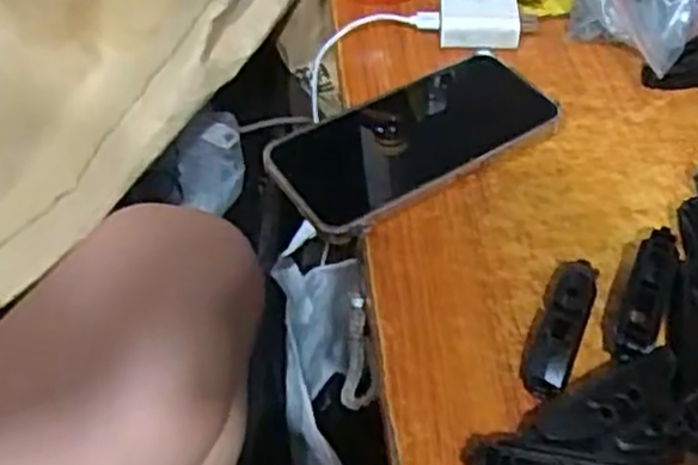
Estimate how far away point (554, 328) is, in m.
0.381
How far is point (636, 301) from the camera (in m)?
0.387
